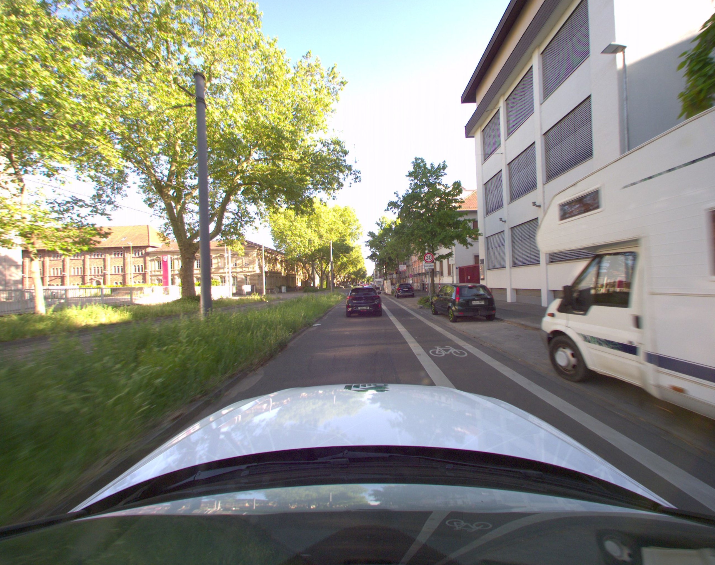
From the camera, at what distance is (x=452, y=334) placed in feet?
25.3

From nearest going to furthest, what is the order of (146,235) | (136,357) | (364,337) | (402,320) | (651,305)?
(651,305) → (136,357) → (364,337) → (402,320) → (146,235)

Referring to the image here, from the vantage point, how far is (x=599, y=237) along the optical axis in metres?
3.21

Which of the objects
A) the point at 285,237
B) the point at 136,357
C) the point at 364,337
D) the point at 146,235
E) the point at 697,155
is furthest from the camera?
the point at 146,235

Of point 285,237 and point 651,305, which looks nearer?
point 651,305

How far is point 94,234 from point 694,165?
733 inches

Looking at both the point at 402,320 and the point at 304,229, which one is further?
the point at 304,229

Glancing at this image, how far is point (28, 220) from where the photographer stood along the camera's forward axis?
39.9 ft

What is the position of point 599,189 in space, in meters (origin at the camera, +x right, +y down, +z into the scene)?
(2.89, -1.10, 3.16)

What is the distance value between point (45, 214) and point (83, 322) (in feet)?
15.7

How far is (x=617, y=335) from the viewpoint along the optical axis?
3.18 metres

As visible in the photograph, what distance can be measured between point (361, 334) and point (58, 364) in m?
6.11

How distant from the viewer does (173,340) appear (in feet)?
15.3

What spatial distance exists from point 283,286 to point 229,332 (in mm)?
66190

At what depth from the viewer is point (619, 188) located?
2.91m

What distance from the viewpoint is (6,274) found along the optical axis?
35.6 meters

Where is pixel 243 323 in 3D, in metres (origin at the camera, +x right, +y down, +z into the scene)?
(-2.72, 0.97, 6.47)

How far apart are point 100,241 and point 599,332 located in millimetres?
19649

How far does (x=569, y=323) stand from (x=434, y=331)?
4.54m

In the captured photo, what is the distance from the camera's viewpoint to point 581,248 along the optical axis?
3.62 m

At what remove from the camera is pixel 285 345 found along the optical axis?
665 centimetres

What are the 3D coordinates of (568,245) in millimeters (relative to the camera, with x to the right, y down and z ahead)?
(2948, -512, 3711)

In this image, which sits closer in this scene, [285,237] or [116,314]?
[116,314]
